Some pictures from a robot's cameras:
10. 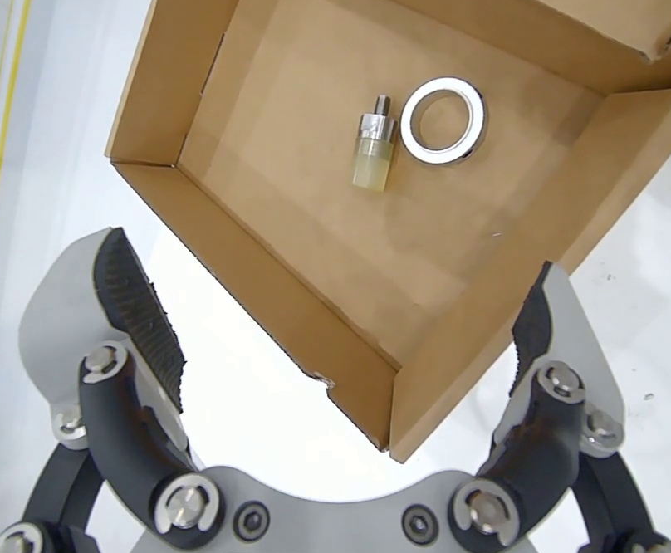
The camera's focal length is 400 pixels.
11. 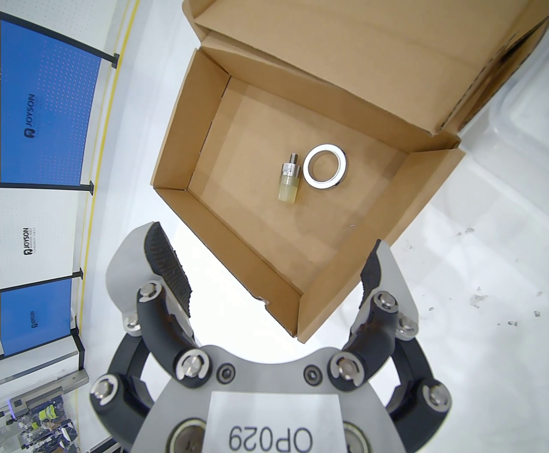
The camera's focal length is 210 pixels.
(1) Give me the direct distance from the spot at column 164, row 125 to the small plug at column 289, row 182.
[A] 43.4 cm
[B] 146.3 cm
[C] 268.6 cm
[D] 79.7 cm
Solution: B
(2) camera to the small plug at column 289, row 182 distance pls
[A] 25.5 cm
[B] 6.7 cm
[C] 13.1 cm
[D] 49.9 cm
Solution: A
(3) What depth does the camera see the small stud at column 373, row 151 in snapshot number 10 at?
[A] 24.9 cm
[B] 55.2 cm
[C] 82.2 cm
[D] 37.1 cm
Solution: A
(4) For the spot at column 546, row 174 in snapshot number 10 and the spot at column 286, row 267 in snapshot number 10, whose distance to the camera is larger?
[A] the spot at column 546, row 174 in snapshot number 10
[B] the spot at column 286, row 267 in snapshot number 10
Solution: B
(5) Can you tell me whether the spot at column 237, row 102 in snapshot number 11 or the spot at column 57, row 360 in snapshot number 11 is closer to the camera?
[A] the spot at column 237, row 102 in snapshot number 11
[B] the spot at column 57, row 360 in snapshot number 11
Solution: A
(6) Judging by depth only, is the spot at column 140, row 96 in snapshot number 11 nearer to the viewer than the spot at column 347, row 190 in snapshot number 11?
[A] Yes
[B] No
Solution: B
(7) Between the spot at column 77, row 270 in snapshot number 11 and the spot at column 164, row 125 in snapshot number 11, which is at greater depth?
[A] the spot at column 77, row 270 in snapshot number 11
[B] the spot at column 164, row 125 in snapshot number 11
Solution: A
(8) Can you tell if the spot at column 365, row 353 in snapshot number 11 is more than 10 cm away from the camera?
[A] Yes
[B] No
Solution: B
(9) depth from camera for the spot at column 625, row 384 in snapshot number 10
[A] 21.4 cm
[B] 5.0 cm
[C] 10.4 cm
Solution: A
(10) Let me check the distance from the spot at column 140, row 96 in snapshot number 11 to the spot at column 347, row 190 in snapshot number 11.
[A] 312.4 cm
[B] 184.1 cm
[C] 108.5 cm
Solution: B
